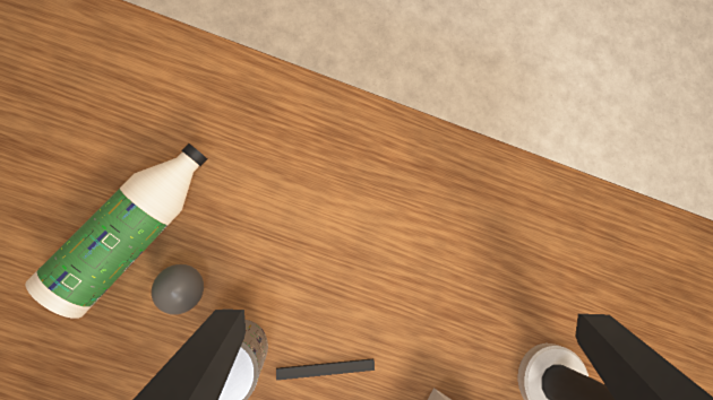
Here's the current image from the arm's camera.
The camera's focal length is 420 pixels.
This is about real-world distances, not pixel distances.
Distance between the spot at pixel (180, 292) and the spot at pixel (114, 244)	9 cm
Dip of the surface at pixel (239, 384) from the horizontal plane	0 deg
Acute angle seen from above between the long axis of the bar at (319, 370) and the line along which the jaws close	4 deg
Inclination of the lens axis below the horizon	80 deg
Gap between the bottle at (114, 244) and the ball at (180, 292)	3 cm
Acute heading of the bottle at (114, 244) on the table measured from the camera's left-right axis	51 deg
